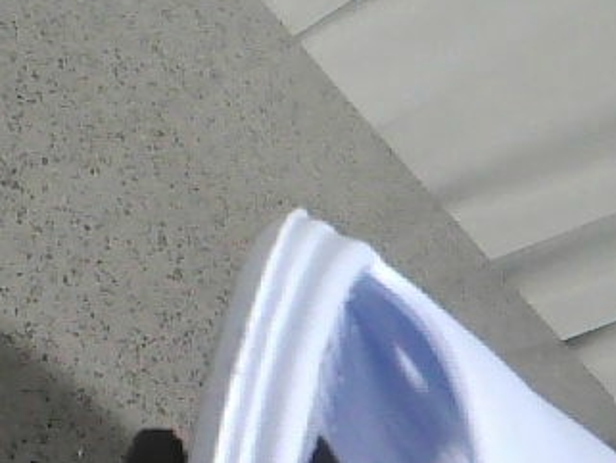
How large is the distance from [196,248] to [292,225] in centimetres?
28.8

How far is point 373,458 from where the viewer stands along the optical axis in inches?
6.14

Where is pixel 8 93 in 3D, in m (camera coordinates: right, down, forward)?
(-0.110, -0.051, 0.342)

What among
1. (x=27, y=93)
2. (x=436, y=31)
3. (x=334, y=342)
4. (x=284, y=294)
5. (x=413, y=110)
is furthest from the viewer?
(x=413, y=110)

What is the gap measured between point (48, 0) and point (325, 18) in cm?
22.2

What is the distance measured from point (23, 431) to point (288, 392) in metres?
0.216

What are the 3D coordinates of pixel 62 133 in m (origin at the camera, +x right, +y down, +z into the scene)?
(-0.095, -0.038, 0.360)

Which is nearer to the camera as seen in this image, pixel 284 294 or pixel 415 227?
pixel 284 294

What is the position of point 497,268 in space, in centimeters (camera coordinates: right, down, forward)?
(14.5, 2.8, 74.0)

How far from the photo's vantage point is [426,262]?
0.625m

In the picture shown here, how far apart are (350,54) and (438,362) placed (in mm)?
449

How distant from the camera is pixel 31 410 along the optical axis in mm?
301

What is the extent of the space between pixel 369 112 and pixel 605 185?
17.3 centimetres

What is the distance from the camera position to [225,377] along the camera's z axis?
0.104 meters

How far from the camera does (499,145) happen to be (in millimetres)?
660

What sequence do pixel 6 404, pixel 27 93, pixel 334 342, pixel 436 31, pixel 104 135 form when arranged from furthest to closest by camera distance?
pixel 436 31
pixel 104 135
pixel 27 93
pixel 6 404
pixel 334 342

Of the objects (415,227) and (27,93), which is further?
(415,227)

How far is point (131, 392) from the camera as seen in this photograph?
34.4 centimetres

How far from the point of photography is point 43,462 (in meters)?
0.298

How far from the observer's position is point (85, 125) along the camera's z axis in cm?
37.4

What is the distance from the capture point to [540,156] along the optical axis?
66.2 centimetres

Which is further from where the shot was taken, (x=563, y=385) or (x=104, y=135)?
(x=563, y=385)

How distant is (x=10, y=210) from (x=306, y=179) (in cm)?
22.4
